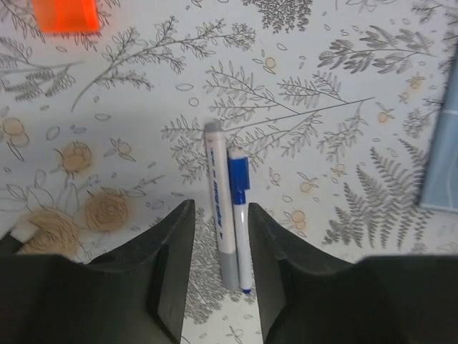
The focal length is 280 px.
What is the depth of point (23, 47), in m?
0.161
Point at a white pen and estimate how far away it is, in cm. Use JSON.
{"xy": [239, 178], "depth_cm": 19.2}
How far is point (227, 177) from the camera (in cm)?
19.7
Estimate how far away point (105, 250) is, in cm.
18.8
